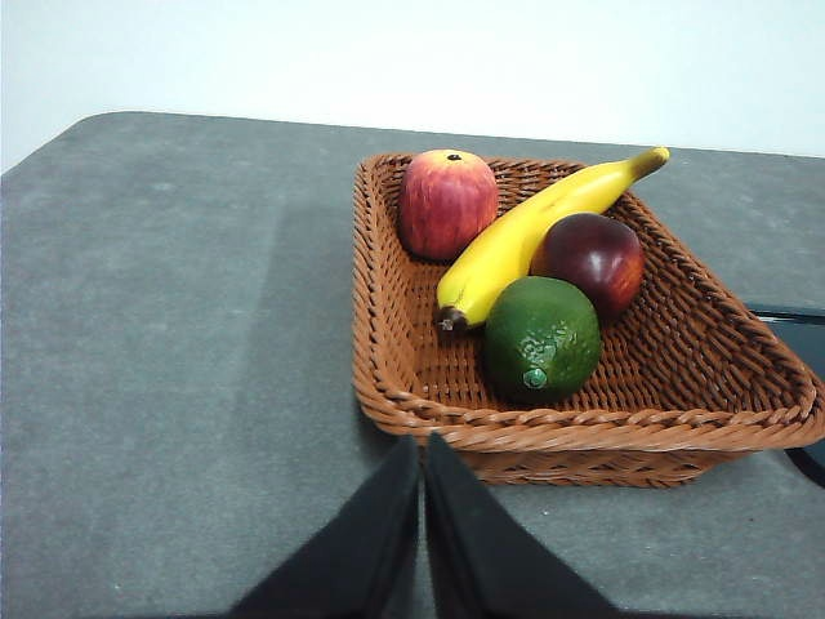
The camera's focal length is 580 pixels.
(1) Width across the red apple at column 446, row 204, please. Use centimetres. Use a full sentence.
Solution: From the image, the width of the red apple at column 446, row 204 is estimated at 6.6 centimetres.
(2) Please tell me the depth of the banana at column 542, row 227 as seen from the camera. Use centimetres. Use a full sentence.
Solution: In camera coordinates, the banana at column 542, row 227 has a depth of 37.2 centimetres.
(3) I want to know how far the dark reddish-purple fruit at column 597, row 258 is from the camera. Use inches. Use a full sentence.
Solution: Measured from the camera, the dark reddish-purple fruit at column 597, row 258 is 12.8 inches away.
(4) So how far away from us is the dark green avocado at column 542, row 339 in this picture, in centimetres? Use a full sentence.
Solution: From the viewpoint of this photo, the dark green avocado at column 542, row 339 is 26.8 centimetres away.
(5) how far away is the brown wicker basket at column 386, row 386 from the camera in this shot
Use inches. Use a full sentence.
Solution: In this image, the depth of the brown wicker basket at column 386, row 386 is roughly 8.6 inches.
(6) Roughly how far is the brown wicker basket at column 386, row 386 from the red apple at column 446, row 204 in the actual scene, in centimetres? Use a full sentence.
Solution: Measured in 3D, the distance from the brown wicker basket at column 386, row 386 to the red apple at column 446, row 204 is 18.6 centimetres.
